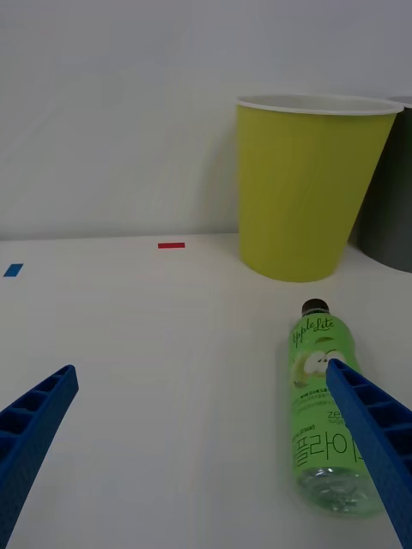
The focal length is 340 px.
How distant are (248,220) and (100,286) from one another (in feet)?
0.758

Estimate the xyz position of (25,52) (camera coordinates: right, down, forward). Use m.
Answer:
(-0.242, -0.302, 0.451)

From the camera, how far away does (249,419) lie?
0.308m

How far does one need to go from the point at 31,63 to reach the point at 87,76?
0.247 ft

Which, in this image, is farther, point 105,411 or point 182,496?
point 105,411

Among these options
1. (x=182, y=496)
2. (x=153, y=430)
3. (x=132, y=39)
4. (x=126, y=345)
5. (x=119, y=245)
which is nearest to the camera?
(x=182, y=496)

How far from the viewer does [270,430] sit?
0.299 m

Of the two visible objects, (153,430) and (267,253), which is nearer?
(153,430)

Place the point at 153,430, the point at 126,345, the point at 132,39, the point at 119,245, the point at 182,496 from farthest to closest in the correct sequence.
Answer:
the point at 119,245 > the point at 132,39 > the point at 126,345 > the point at 153,430 > the point at 182,496

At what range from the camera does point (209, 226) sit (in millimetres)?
613

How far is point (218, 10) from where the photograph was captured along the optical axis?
443 mm

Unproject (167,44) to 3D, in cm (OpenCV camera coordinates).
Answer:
(-5.1, -31.8, 45.8)

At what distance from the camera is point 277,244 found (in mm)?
465

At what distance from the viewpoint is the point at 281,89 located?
0.502 meters

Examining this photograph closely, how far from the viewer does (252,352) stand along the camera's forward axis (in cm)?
37.5

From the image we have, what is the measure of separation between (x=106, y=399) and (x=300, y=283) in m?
0.310

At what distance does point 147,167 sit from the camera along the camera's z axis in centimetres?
54.6

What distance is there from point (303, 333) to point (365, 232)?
1.039 feet

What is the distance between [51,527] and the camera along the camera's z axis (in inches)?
9.43

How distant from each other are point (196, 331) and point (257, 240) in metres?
0.165

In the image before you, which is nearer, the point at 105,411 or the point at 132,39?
the point at 105,411

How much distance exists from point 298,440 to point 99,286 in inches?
13.24

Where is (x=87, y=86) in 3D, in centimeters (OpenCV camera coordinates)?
(-16.7, -27.2, 47.8)
